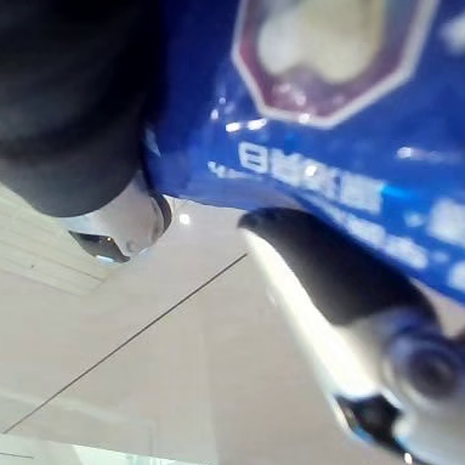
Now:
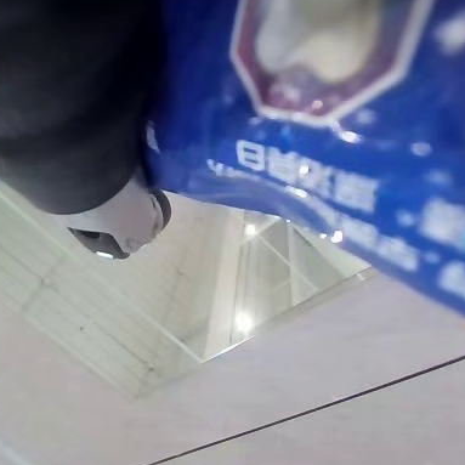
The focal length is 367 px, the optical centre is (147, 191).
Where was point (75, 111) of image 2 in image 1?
on the gripper
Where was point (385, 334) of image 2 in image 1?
hidden
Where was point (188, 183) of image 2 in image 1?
on the gripper
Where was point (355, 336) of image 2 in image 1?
hidden
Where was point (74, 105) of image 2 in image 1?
on the gripper
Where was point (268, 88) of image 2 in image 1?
on the gripper
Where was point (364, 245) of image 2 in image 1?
on the gripper
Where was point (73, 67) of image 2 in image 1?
on the gripper
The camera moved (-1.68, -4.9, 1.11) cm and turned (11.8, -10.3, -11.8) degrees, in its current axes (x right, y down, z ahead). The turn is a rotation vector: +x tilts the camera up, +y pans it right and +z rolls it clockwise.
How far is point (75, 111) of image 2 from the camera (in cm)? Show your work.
Match in image 1: it moves with the camera, so can't triangulate
Depth by eye ≈ 7.1 cm
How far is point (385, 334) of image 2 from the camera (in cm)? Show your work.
Match in image 1: hidden, so can't triangulate
Depth by eye ≈ 55.9 cm
